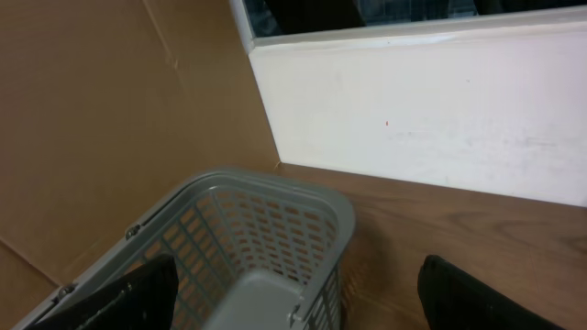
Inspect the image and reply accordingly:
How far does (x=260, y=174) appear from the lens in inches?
18.31

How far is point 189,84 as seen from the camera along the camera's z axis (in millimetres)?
621

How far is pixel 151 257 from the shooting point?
445 mm

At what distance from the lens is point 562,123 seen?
53.6cm

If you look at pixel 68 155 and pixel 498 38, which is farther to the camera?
pixel 498 38

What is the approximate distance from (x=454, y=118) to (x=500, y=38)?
166 mm

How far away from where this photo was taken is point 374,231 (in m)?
0.670

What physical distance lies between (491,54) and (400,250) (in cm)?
40.8

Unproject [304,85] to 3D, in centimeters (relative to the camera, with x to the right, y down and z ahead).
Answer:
(2.0, -19.9, 74.6)

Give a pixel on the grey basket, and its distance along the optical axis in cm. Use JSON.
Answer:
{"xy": [274, 198], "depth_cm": 44.9}

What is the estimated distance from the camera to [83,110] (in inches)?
18.11

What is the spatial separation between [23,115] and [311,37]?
21.66 inches

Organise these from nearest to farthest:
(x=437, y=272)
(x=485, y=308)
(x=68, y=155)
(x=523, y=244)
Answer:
(x=485, y=308) < (x=437, y=272) < (x=68, y=155) < (x=523, y=244)

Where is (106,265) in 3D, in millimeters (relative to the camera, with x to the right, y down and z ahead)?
(-251, 133, 391)

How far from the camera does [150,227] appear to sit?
0.435 m

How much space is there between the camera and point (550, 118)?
21.28 inches

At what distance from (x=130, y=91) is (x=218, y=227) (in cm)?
28.7

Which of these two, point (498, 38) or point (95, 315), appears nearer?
point (95, 315)
